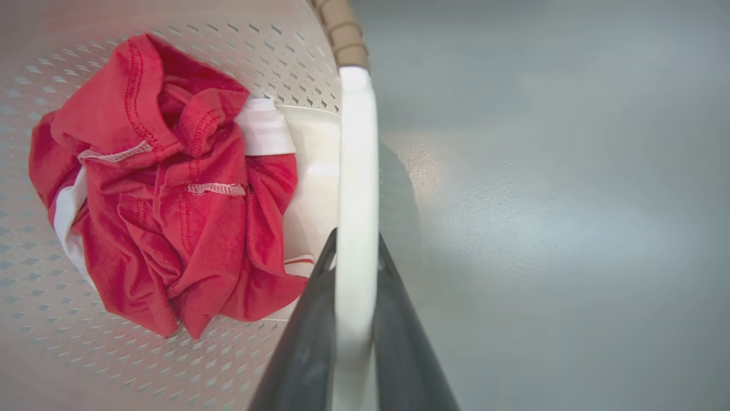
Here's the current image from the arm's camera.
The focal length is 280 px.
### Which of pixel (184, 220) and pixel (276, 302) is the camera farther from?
pixel (276, 302)

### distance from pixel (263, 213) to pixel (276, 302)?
6 centimetres

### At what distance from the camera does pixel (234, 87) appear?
18 centimetres

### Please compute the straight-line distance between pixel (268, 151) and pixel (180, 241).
8 centimetres

